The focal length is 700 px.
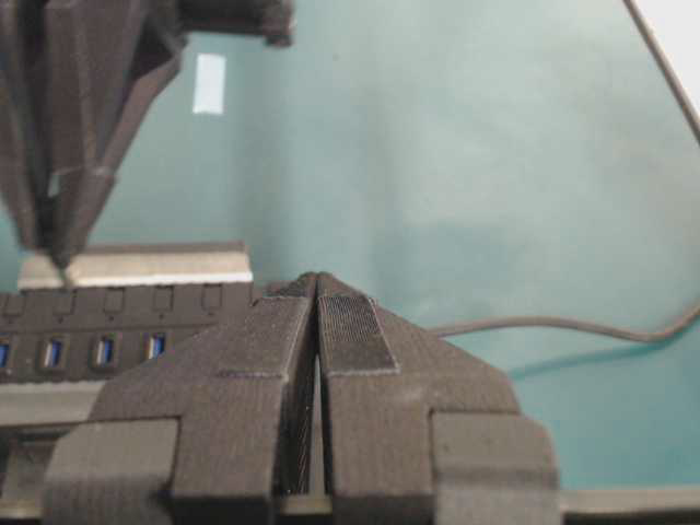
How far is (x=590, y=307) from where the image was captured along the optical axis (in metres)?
0.381

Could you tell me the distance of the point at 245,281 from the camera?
1.026 feet

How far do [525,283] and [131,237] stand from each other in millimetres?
221

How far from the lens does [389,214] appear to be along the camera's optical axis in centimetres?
41.1

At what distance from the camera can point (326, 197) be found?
416mm

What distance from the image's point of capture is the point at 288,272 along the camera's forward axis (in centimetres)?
38.0

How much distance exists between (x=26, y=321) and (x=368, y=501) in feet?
0.845

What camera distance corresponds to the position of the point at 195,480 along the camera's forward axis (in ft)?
0.241

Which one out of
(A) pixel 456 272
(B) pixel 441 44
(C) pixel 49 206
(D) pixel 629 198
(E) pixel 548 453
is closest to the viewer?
(E) pixel 548 453

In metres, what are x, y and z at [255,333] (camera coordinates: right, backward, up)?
(-0.013, -0.107, -0.011)

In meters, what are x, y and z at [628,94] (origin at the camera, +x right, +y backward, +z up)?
(0.209, -0.497, 0.117)

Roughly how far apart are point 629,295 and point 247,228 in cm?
21.8

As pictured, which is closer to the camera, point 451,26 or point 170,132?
point 170,132

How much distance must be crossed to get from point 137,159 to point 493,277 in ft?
0.735

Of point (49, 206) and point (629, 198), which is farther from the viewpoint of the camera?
point (629, 198)

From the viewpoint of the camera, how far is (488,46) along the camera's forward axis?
1.705 ft

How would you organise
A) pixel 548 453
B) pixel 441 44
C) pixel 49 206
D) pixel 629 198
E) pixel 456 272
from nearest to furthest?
pixel 548 453, pixel 49 206, pixel 456 272, pixel 629 198, pixel 441 44

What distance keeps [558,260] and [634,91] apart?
0.593 ft

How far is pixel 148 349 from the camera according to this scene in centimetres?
28.6

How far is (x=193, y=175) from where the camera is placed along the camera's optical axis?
41.9cm

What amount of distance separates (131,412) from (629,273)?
36.9 cm

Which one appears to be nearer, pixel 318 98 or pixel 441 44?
pixel 318 98

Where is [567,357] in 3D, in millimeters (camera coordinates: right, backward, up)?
(119, -360, -51)
